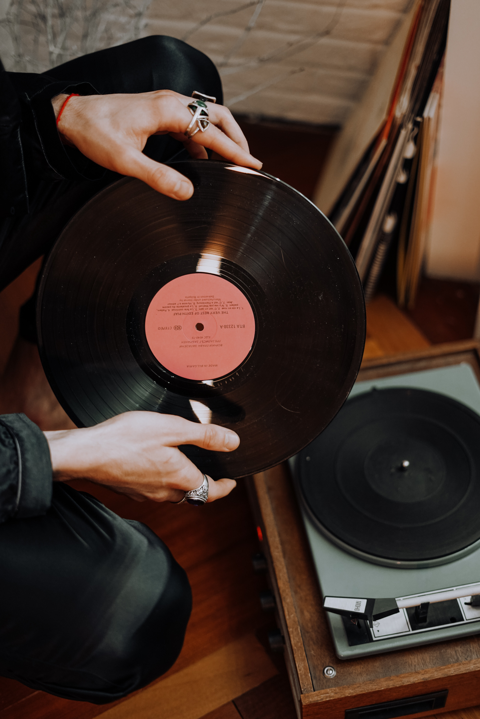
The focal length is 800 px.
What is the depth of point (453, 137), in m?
1.003
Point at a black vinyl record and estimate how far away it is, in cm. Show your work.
Position in the image: (204, 313)
Opposite edges: (43, 275), (363, 347)
Size in the image = sqrt((363 - 43)^2 + (347 - 275)^2) = 328 px
Physical size: about 30.0 cm
Depth = focal length * physical size / size in the image = 800 * 30.0 / 328 = 73.2 cm
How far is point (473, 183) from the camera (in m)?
1.041
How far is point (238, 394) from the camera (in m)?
0.742
